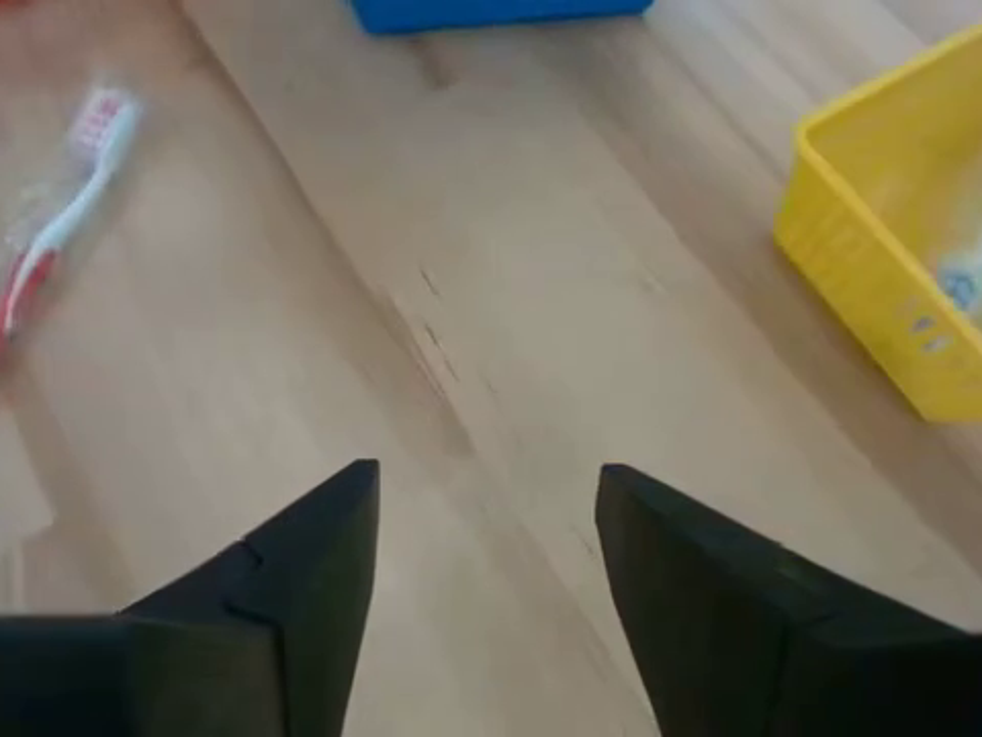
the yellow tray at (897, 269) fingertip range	15.5 cm
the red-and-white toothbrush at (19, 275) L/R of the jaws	left
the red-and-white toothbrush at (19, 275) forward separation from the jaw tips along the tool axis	15.2 cm
